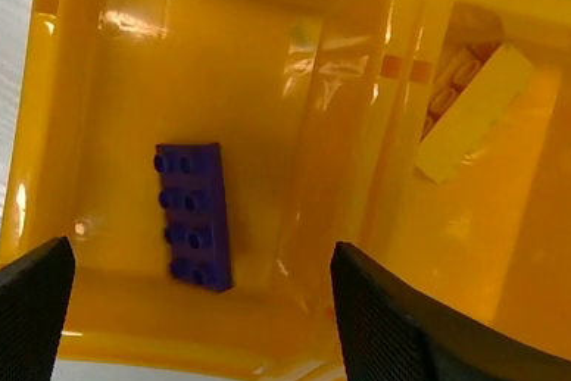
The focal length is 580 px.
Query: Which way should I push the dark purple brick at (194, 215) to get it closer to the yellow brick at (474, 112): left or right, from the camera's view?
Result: right
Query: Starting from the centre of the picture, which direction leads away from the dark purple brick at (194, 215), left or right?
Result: right
